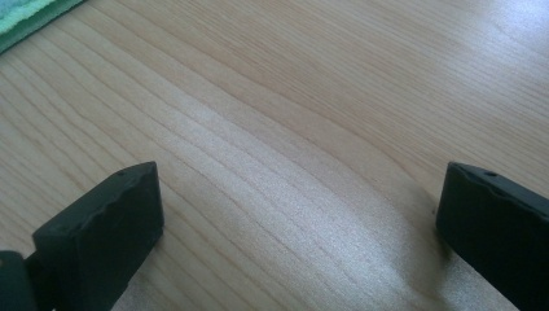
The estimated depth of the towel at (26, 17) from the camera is 13.2 cm.
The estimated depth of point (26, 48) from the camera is 13.3 cm.
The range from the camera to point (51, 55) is 13.1 cm.
